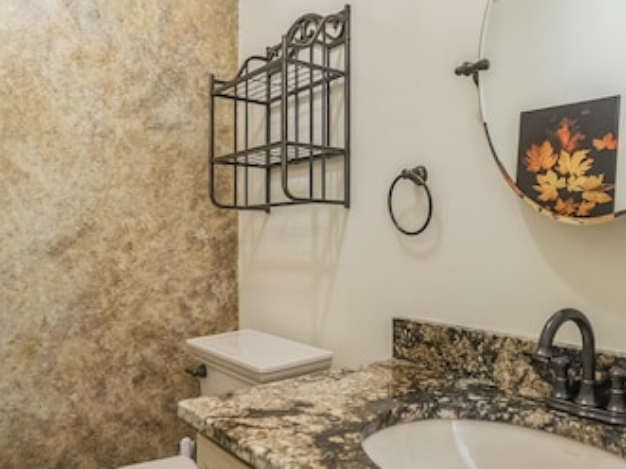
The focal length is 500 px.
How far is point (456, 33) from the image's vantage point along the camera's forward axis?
1.17m

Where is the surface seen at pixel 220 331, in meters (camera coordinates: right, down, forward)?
(-0.35, 0.39, 2.07)

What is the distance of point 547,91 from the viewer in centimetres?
96

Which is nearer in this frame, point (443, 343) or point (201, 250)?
point (443, 343)

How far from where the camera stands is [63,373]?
178 centimetres

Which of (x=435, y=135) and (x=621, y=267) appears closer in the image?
(x=621, y=267)

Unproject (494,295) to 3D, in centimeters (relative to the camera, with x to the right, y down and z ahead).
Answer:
(41, 14, 108)

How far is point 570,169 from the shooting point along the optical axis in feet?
2.99

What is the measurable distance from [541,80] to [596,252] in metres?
0.37

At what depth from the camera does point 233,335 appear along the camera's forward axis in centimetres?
184

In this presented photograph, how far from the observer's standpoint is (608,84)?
0.87 metres

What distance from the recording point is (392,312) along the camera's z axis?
1344 mm

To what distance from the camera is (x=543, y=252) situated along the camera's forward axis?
0.99 metres

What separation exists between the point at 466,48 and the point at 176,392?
62.8 inches

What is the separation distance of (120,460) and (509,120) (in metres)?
1.75

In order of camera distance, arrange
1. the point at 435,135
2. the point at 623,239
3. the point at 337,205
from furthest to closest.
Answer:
the point at 337,205, the point at 435,135, the point at 623,239

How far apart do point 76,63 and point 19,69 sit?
0.55ft

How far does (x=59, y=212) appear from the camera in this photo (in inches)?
70.2

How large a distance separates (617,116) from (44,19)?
175 centimetres

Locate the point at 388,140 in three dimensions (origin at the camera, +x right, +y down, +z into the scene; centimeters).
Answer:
(22, -26, 137)

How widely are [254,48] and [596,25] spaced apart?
140cm

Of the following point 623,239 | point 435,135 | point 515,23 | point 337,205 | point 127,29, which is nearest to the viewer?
point 623,239

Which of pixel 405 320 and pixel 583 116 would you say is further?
pixel 405 320
